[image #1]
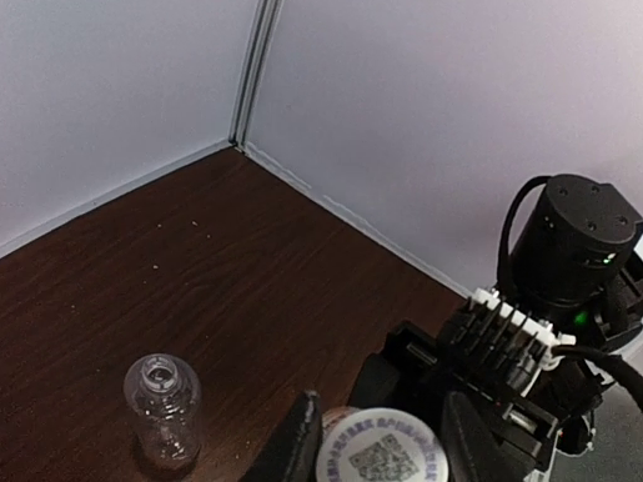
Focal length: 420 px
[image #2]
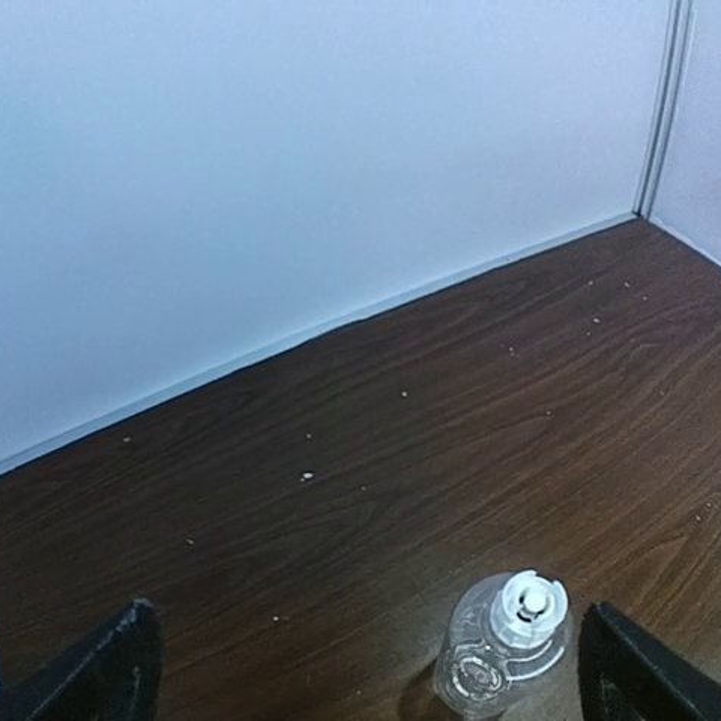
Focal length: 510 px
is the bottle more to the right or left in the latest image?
right
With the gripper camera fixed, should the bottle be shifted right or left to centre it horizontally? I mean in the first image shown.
right
